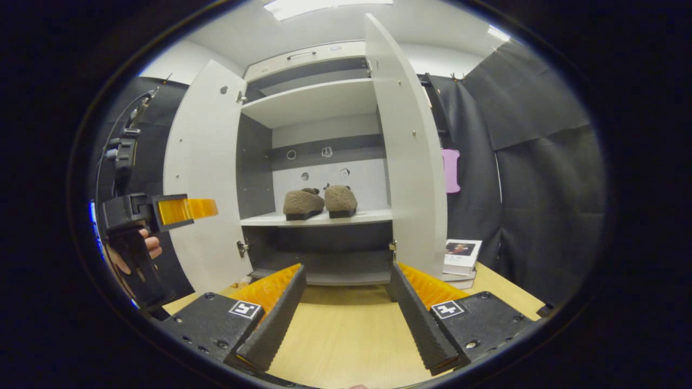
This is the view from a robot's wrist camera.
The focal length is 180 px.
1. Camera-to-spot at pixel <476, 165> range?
Roughly 32.1 in.
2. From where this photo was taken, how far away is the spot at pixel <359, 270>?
Roughly 18.7 in.
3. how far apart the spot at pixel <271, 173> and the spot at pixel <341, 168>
Roughly 12.6 in.
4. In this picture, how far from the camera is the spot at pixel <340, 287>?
Roughly 21.7 in.
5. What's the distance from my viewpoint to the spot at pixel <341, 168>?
Roughly 27.4 in.
